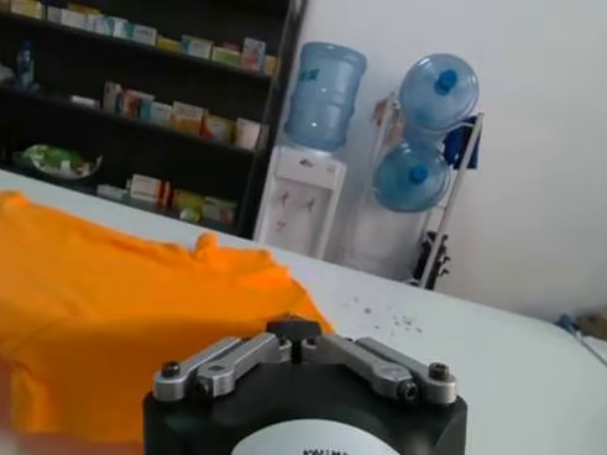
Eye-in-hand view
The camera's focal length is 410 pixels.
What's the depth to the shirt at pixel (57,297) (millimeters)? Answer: It's about 395 millimeters away.
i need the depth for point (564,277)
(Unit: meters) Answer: Depth: 1.96 meters.
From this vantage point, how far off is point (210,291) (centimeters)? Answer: 50 centimeters, roughly.
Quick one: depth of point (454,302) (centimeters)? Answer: Looks like 68 centimeters.
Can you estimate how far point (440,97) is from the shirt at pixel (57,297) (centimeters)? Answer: About 135 centimeters apart.
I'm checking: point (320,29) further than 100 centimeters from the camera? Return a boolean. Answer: true
